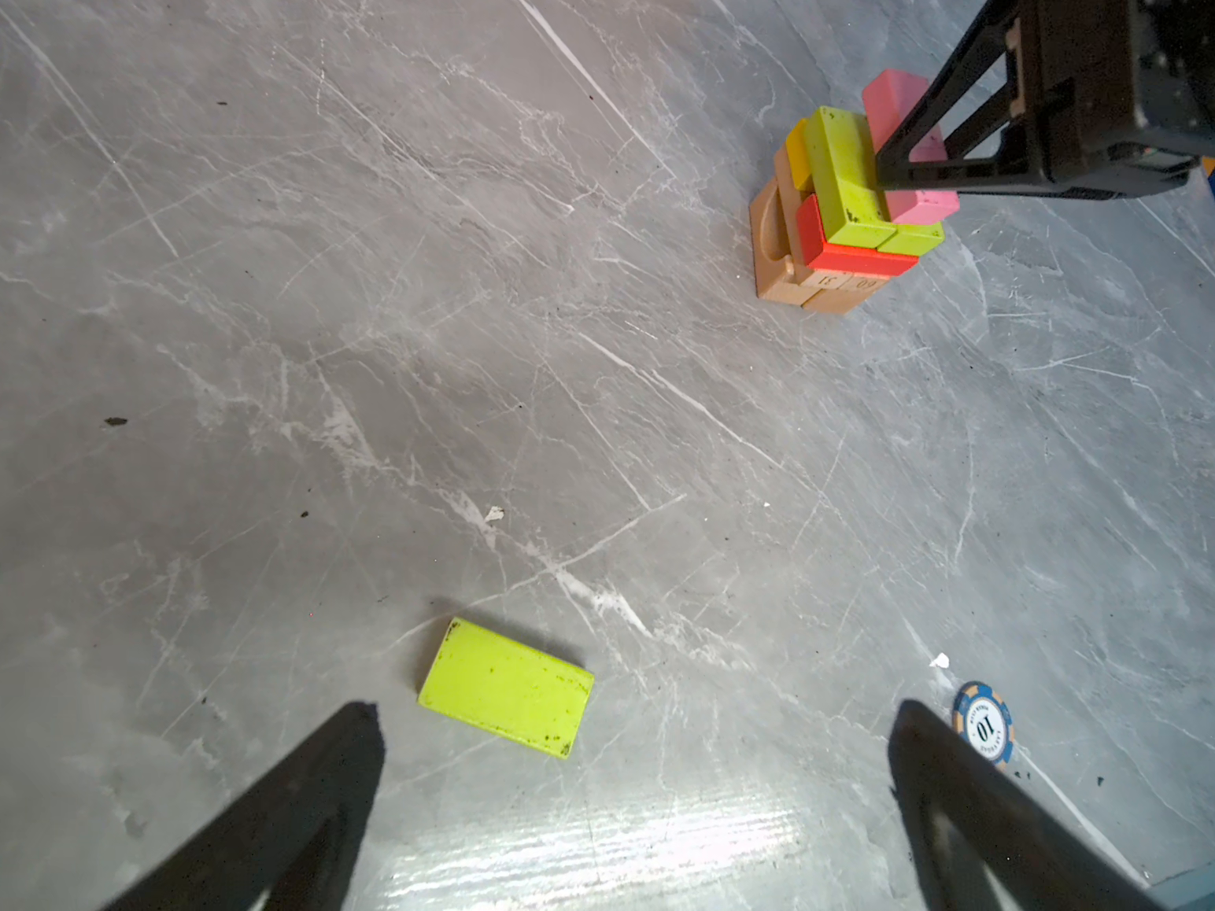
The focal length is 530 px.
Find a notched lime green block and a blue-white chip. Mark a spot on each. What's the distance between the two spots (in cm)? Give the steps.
Notched lime green block: at (500, 686), depth ~ 19.9 cm
Blue-white chip: at (982, 716), depth ~ 28.4 cm
Offset across the image ~ 24.3 cm
Depth offset = 28.4 - 19.9 = 8.5 cm
Total distance = sqrt(offset across the image**2 + depth offset**2) = sqrt(24.3**2 + 8.5**2) = 25.7 cm
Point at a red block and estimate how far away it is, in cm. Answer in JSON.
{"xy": [825, 256], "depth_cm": 25.5}
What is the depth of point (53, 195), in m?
0.203
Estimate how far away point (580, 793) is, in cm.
21.3
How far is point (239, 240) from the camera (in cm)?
22.1
